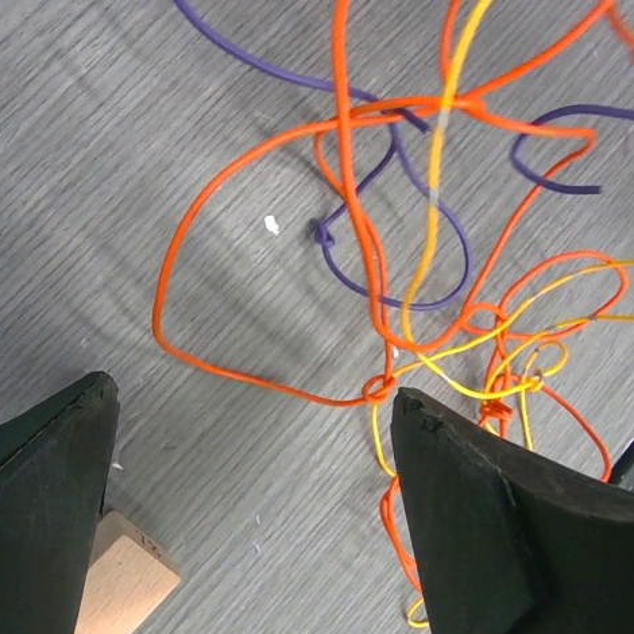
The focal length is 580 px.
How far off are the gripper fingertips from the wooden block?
5.9 cm
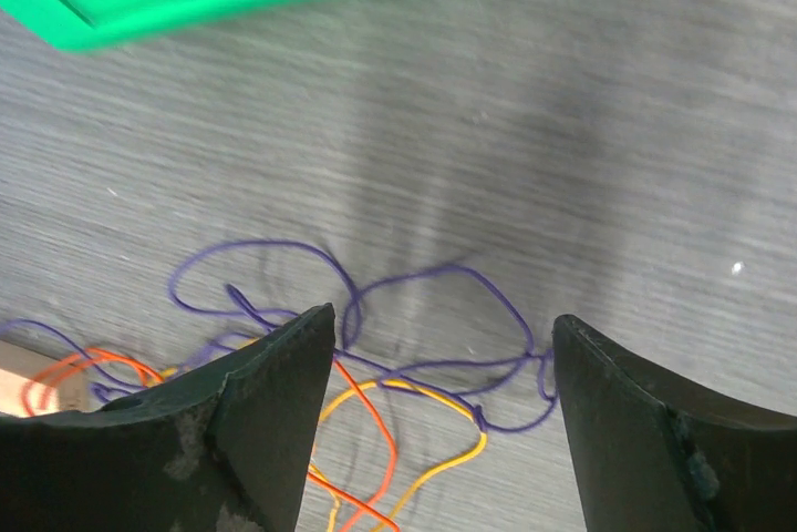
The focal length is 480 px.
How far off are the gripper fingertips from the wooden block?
19.2 cm
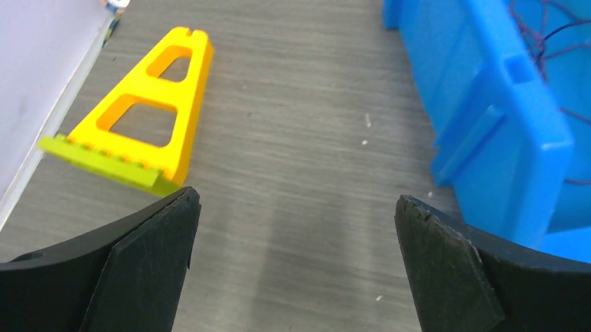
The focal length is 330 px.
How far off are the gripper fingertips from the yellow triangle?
17.5 cm
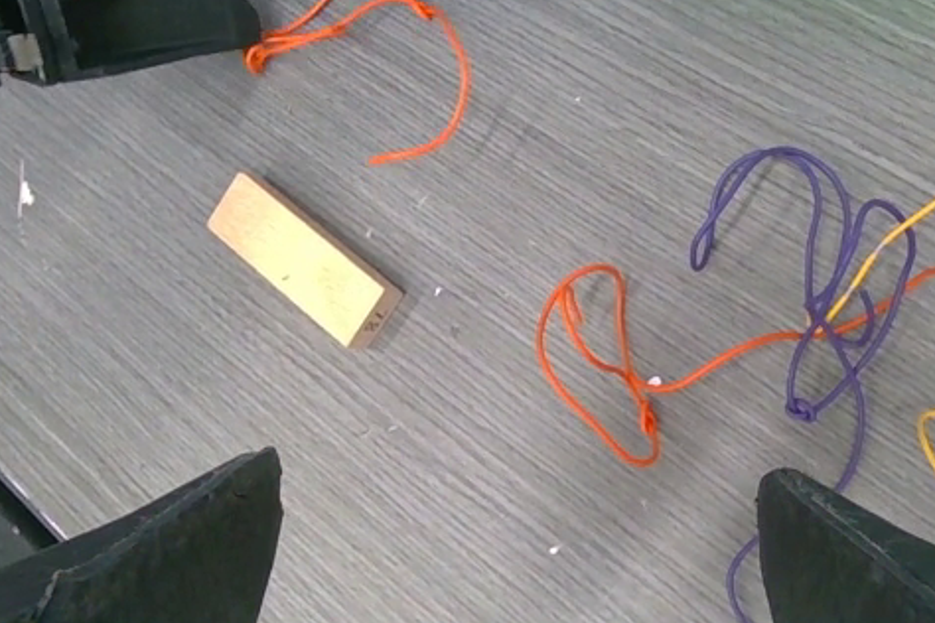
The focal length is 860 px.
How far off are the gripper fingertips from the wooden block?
15.9 cm
